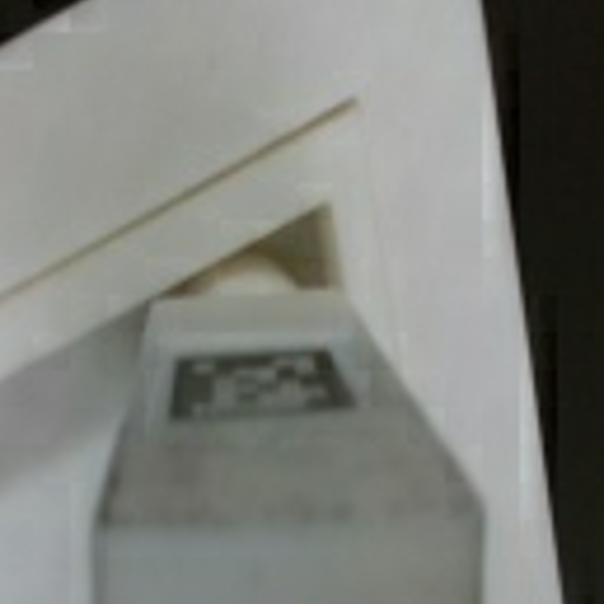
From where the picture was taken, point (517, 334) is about 12.1 centimeters away.
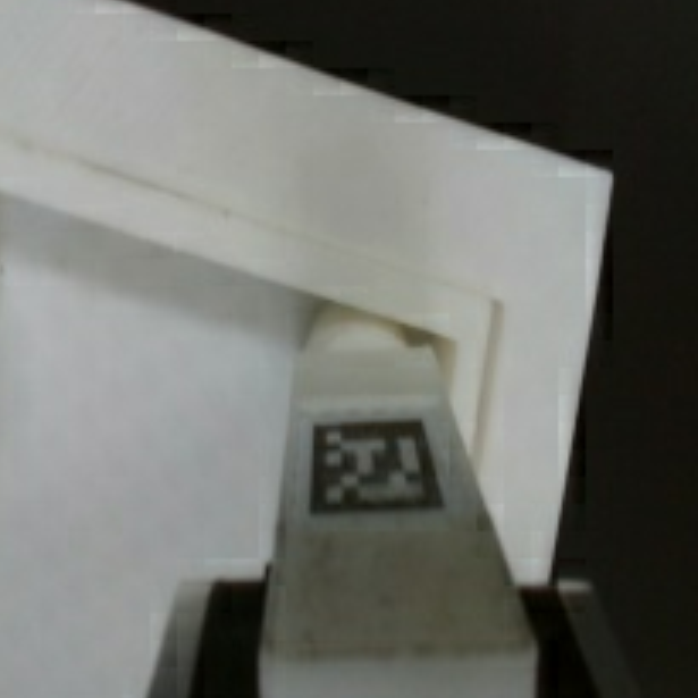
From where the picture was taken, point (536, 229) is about 11.8 centimeters away.
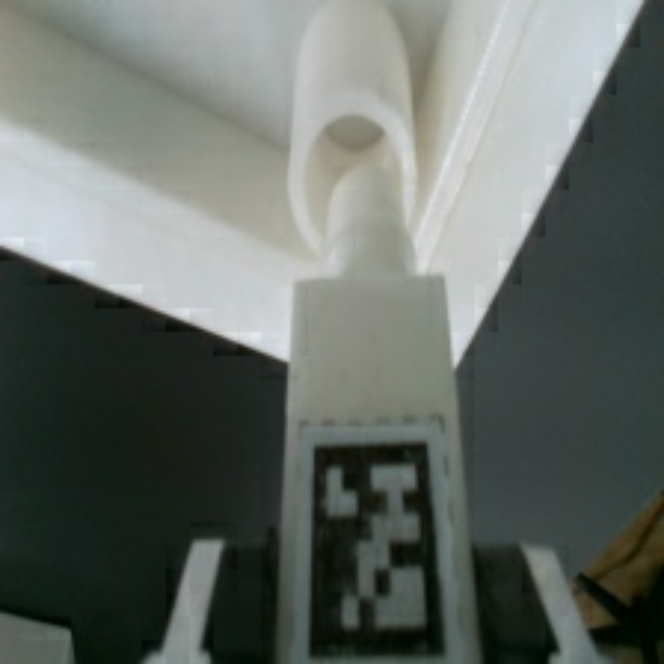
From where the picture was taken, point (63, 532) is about 25.6 centimeters away.
